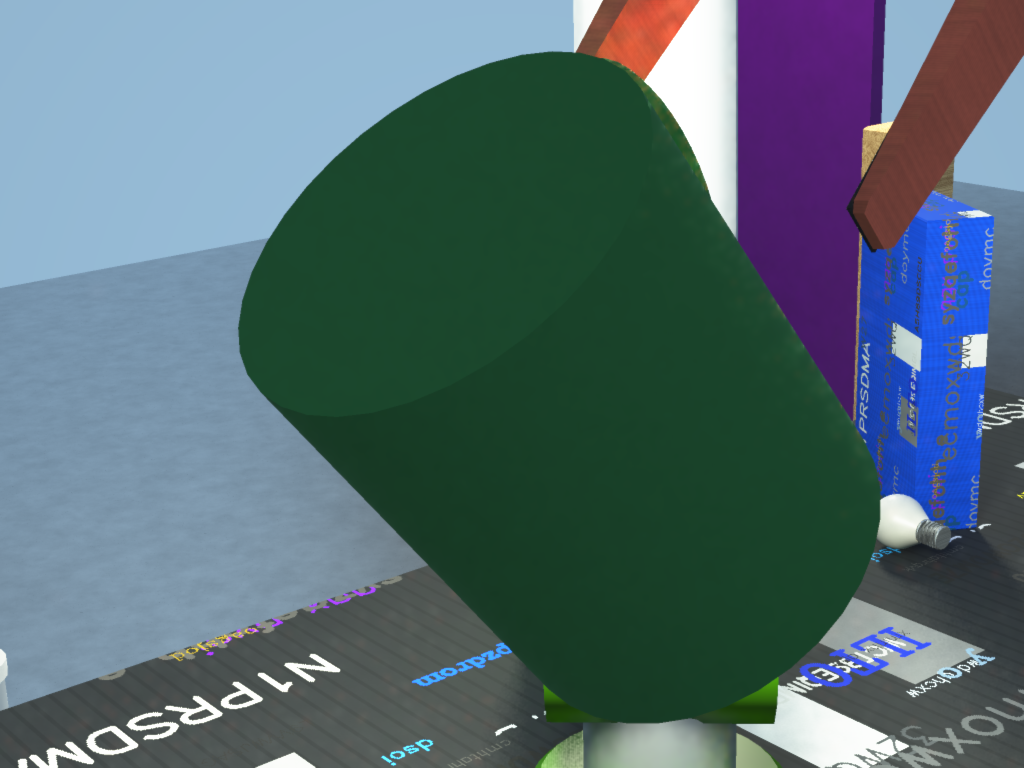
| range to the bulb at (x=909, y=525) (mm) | 948 |
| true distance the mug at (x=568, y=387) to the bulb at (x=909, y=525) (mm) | 748 |
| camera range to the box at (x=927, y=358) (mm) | 953 |
